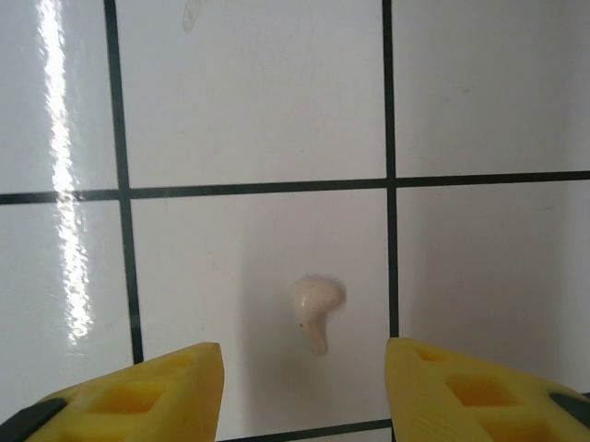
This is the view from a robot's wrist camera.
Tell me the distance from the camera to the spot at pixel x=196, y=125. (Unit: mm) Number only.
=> 131
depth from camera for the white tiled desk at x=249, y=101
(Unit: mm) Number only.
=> 133
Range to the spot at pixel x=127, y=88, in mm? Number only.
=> 127
